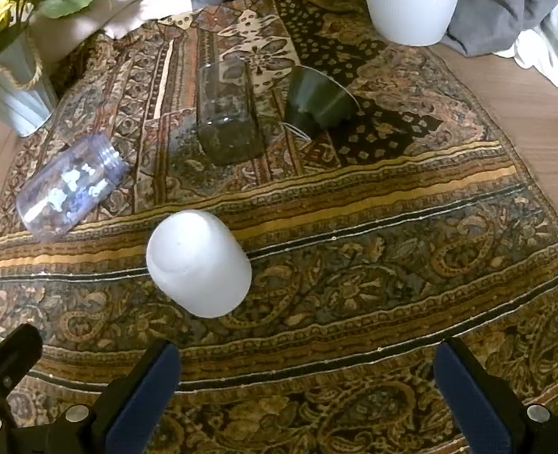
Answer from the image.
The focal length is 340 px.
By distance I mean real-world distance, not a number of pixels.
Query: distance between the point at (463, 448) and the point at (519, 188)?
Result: 23.7cm
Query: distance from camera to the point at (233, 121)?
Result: 28.3cm
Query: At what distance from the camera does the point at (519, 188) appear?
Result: 26.7cm
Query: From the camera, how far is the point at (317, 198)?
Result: 29.8cm
